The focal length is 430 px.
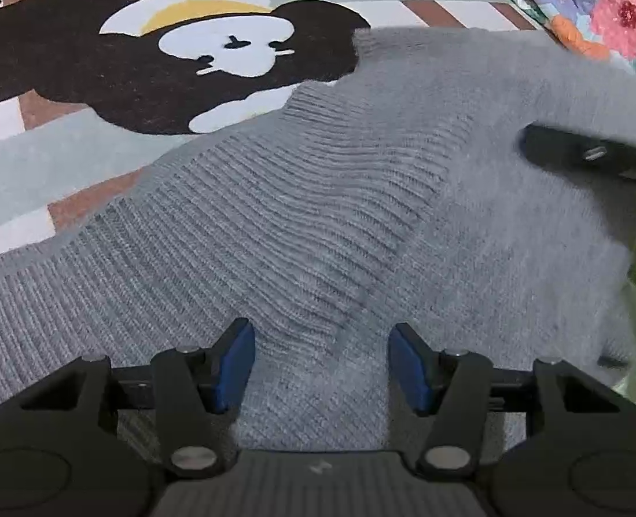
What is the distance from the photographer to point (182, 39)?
0.301 metres

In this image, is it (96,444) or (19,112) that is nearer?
(96,444)

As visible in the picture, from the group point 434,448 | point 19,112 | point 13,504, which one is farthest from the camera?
point 19,112

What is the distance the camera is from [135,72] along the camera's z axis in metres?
0.271

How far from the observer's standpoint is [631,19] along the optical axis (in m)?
0.464

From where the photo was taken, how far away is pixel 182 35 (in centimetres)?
30.3

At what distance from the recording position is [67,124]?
0.774ft

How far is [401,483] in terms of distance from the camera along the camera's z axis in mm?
58

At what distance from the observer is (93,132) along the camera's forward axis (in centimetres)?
23.9

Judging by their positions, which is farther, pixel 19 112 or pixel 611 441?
pixel 19 112

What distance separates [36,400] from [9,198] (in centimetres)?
18.3

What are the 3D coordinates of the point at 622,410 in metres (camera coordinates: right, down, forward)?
(0.059, 0.030, 0.065)

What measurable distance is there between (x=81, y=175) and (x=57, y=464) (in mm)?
209

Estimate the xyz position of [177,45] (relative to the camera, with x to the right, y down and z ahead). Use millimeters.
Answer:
(-110, -164, 296)

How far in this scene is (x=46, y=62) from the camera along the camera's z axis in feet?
0.831

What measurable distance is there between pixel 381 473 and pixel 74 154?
0.812ft

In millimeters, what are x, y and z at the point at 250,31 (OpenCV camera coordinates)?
(-57, -190, 327)

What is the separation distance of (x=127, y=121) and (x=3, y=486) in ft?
0.815

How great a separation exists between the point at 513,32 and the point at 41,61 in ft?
1.900

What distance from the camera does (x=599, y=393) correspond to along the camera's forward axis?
7.5 centimetres

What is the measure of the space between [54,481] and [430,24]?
514 mm

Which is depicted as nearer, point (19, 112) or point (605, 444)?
point (605, 444)

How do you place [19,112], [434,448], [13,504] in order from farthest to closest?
[19,112] > [434,448] > [13,504]
